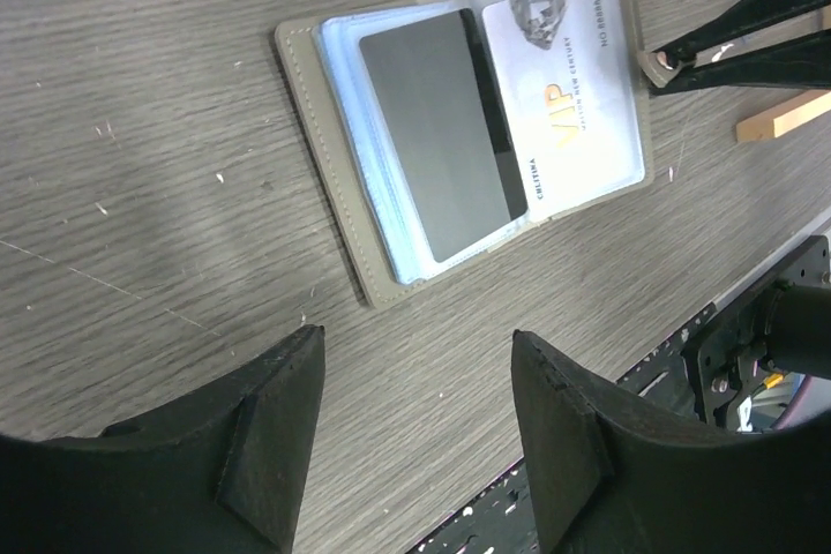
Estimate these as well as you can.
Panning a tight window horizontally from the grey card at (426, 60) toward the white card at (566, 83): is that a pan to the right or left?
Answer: right
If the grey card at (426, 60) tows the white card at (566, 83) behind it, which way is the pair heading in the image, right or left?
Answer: left
